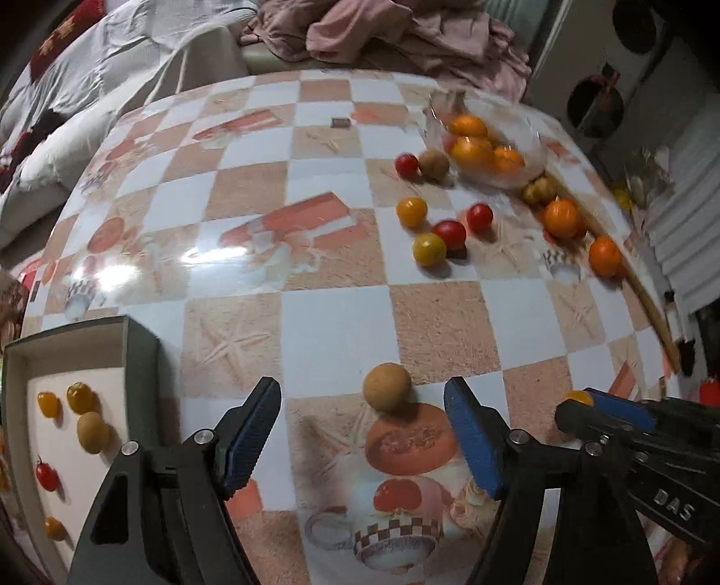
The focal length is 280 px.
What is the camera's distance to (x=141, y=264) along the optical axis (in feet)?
0.525

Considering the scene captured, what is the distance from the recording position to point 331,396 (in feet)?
0.469

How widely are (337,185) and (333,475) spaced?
0.199 metres

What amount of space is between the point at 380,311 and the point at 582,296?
18.4 centimetres

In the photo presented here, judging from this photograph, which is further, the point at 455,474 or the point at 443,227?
the point at 443,227

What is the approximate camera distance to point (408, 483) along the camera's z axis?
0.127 metres

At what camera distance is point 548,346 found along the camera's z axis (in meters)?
0.167

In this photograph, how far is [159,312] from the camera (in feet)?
0.488

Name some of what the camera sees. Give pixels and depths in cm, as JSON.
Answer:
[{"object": "box", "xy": [134, 342], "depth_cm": 11.4}, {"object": "brown fruit", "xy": [387, 387], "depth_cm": 13.2}, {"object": "table", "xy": [341, 315], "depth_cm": 16.1}]

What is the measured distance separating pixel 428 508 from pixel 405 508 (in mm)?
13

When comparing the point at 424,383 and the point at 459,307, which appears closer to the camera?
the point at 424,383

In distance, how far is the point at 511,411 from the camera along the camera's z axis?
147 mm

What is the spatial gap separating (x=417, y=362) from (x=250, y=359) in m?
0.095

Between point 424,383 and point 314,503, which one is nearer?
point 314,503

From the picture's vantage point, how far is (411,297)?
170mm

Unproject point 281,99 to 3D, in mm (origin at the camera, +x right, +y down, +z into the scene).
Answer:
(-98, -253, 258)

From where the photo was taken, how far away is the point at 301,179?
0.202 m

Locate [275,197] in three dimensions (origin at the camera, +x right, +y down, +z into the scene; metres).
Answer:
(-0.066, -0.083, 0.192)
